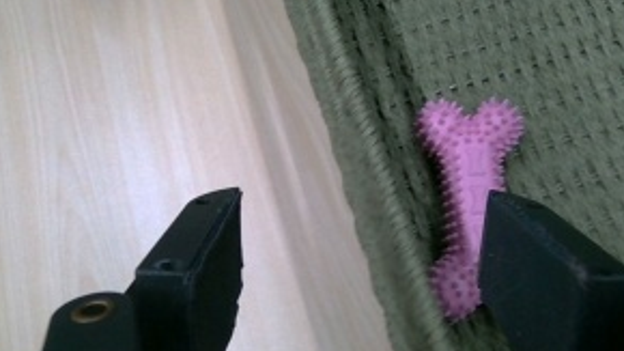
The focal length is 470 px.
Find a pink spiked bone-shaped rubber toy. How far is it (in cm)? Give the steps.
Pixel: (470, 141)
Edge pixels: (469, 118), (476, 307)
Size in the image = √((476 − 469)² + (307 − 118)²) = 189 px
Physical size ≈ 9.7 cm
Distance from the camera = focal length × physical size ÷ size in the image = 470 × 9.7 ÷ 189 = 24.1 cm
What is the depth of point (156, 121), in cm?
30.3
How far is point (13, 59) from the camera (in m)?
0.33
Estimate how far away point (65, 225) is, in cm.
29.0
